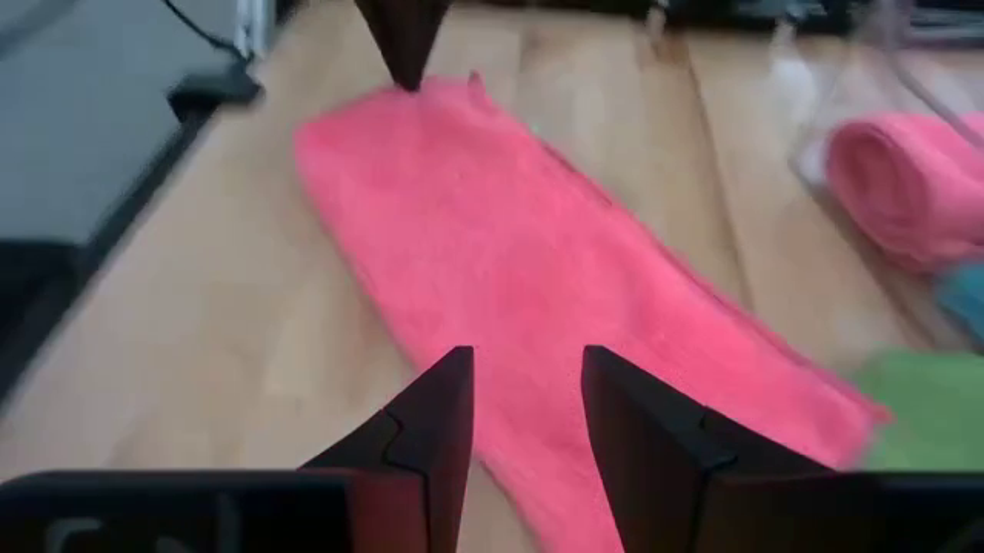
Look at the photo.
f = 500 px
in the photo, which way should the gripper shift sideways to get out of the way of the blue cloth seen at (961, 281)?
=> Left
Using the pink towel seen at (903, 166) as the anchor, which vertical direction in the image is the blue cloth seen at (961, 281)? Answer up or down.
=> Down
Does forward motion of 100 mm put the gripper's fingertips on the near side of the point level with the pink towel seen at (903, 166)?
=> Yep
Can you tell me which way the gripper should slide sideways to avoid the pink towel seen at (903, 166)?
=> Left
